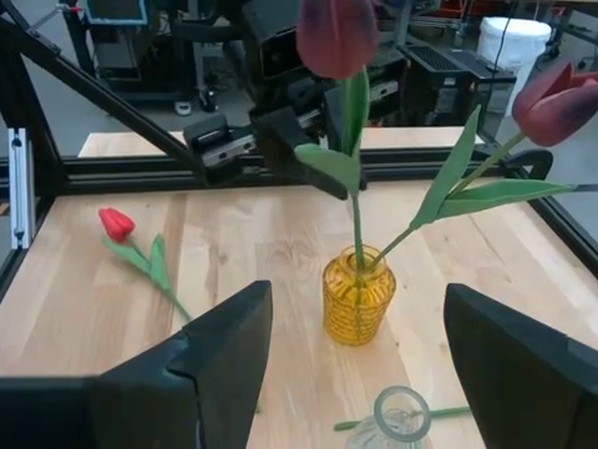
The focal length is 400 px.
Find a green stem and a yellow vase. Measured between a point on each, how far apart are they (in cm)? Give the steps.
Green stem: at (341, 428), depth ≈ 36.2 cm
Yellow vase: at (355, 306), depth ≈ 37.1 cm
Offset in the image plane ≈ 11.0 cm
Depth offset = 37.1 − 36.2 = 0.9 cm
Distance = √(offset in the image plane² + depth offset²) = √(11.0² + 0.9²) = 11.0 cm
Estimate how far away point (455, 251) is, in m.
0.552
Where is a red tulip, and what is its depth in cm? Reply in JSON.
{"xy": [563, 97], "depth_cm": 20.1}
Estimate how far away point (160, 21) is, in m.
2.519
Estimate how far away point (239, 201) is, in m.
0.602
